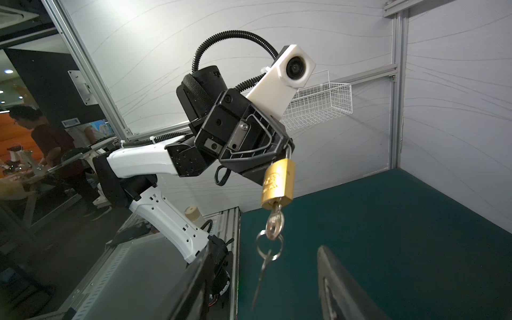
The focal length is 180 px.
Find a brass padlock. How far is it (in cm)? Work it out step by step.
Pixel: (272, 180)
Endpoints: (264, 176), (294, 179)
Apparent span = sqrt((294 - 264)^2 + (179 - 176)^2) = 30 px
Real span: about 2.0 cm
Depth = focal length * real span / apparent span = 180 * 2.0 / 30 = 12.0 cm
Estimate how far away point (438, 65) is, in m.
0.539
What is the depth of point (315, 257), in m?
0.525
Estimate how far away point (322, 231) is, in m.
0.596
